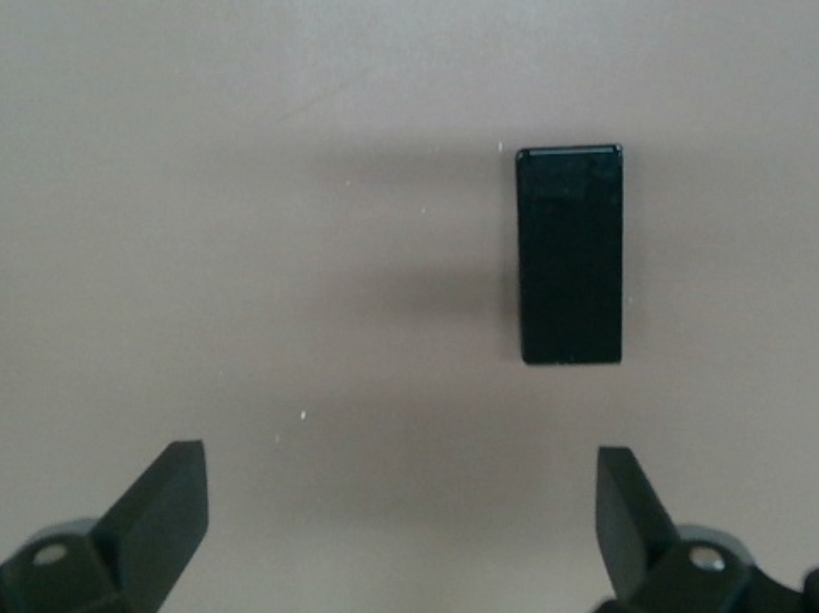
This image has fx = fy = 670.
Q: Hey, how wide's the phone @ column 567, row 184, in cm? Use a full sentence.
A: The real width of the phone @ column 567, row 184 is roughly 6.9 centimeters.
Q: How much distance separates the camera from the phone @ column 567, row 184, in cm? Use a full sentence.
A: The camera sees the phone @ column 567, row 184 at a depth of 44.6 centimeters.
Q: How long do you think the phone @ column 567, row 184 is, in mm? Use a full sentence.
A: The length of the phone @ column 567, row 184 is about 154 millimeters.
